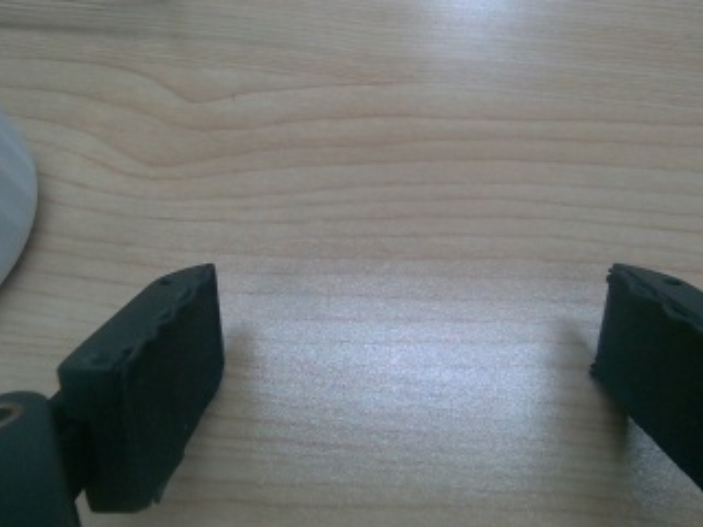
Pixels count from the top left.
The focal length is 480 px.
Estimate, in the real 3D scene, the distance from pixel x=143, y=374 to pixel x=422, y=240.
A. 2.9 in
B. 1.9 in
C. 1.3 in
A
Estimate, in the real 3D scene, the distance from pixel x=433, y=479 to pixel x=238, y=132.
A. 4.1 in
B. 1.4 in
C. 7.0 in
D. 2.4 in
A
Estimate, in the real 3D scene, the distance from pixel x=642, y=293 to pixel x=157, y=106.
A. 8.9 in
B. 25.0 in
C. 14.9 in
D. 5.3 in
D
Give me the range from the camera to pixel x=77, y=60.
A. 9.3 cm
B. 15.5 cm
B
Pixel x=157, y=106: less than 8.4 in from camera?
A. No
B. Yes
B
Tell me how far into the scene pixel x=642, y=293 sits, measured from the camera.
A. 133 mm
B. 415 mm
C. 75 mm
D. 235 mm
C
